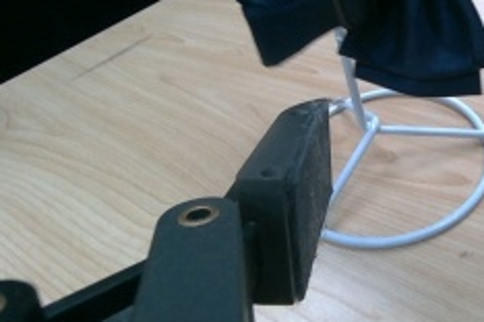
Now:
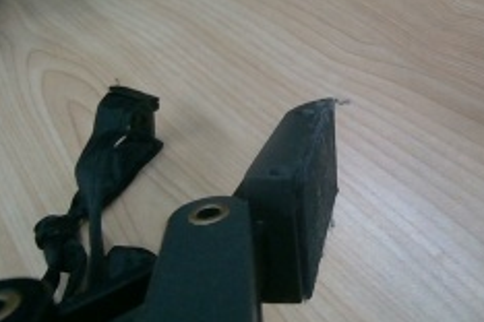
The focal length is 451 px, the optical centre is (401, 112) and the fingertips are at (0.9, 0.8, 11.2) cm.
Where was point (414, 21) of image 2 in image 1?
[214, 176]
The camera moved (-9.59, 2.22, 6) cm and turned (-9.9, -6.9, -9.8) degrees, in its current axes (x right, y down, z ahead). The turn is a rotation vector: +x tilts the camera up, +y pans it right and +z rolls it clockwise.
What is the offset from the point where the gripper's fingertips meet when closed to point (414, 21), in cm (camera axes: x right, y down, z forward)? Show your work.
Match in image 1: (214, 176)
Lens distortion: small
Corrected for the turn = (214, 176) rotated by (9.9, 6.9, 9.8) degrees = (274, 70)
Parallax in x = 274 - 414 = -140 px
Pixels from centre = 274 - 401 = -127 px
Depth = (focal length * move right - pixels from centre * move ahead) / parallax = (451 * (-9.59) - (-127) * 6) / (-140) = (-4325.09 - (-762)) / (-140) = -3563.09 / (-140) = 25.5 cm
Right of the camera = (x - centre x) * depth / focal length = (414 - 401) * 25.5 / 451 = 0.7 cm
Down from the camera = (y - centre y) * depth / focal length = (21 - 112) * 25.5 / 451 = -5.1 cm
From the fingertips = (right, down, depth) - fingertips = (0.7, -5.1, 25.5) - (0.9, 0.8, 11.2) = (-0.2, -5.9, 14.3) cm
Between the fingers? no
